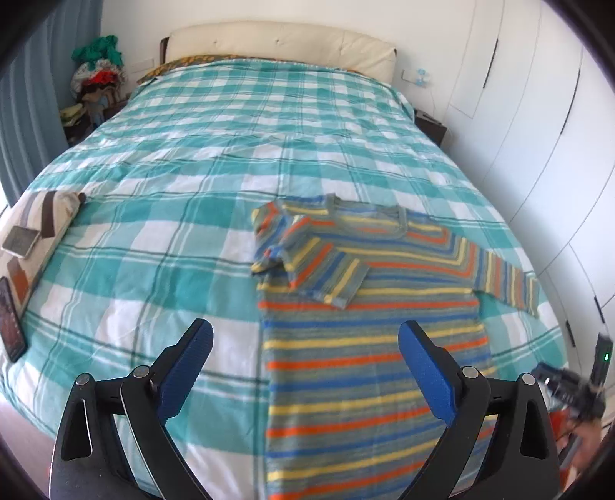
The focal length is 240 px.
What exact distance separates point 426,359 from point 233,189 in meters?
0.465

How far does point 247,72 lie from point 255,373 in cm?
151.5

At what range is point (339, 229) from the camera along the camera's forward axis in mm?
423

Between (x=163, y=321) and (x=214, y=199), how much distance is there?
25.5 cm

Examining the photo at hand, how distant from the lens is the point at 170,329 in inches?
10.33

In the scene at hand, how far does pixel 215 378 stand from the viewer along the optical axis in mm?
239

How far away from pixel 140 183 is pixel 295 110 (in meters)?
0.766

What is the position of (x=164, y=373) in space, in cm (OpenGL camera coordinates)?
(-4.8, -4.0, -6.3)

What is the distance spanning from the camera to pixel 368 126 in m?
0.905

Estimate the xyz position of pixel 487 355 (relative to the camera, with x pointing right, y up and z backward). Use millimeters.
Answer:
(305, -167, -281)

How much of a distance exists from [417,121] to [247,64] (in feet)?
3.977

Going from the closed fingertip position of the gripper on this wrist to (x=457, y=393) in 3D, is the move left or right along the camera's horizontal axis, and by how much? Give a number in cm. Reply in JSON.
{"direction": "right", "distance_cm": 5.0}

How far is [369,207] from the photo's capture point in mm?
471

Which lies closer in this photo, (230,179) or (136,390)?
(136,390)

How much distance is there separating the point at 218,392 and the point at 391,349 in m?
0.224

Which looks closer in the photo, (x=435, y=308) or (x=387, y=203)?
(x=435, y=308)

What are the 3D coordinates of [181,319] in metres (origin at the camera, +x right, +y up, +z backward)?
(-0.163, -0.085, -0.275)

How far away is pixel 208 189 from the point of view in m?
0.455

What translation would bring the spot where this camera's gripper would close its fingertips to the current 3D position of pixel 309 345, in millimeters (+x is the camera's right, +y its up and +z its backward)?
(6, -78, -148)

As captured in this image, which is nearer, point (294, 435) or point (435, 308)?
point (294, 435)

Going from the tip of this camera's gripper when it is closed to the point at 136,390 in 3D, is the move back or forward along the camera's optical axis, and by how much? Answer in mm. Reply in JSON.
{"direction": "back", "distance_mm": 78}

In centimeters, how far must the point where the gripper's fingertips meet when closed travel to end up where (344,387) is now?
17.4

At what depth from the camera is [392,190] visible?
1.766 ft

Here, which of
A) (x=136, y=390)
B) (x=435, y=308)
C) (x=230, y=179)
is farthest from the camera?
(x=230, y=179)

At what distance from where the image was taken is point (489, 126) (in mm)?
1108

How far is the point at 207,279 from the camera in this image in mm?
325

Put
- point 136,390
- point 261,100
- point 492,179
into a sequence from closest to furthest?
point 136,390 → point 261,100 → point 492,179
